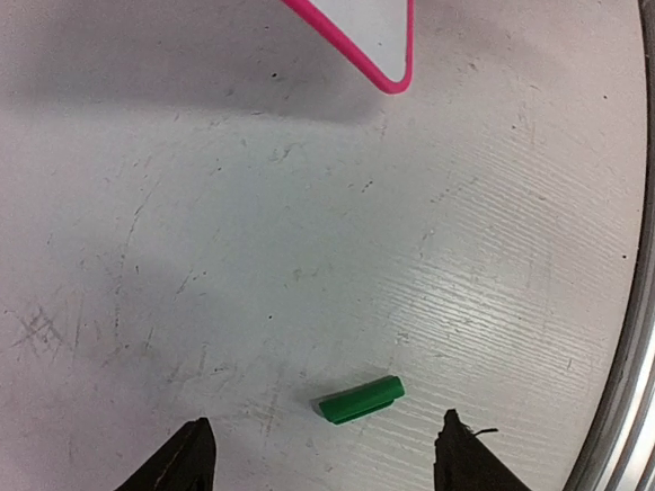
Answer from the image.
1. From the camera, how far is the green cap near (360, 400)?
It's about 178 mm away.
2. Which of these is closer to the viewer: the point at (478, 487) or the point at (167, 113)?
the point at (478, 487)
3. Looking at this photo, what's the depth of the point at (649, 101)?
Depth: 219 mm.
4. distance camera the point at (90, 177)
I'd say 211 mm.
5. i need the depth for the point at (400, 256)
I'd say 199 mm.
6. Looking at this photo, would you say the point at (277, 59) is nearer to the camera than the point at (266, 332)?
No.
7. The point at (277, 59) from the green cap near (360, 400), distance?
Roughly 206 mm.
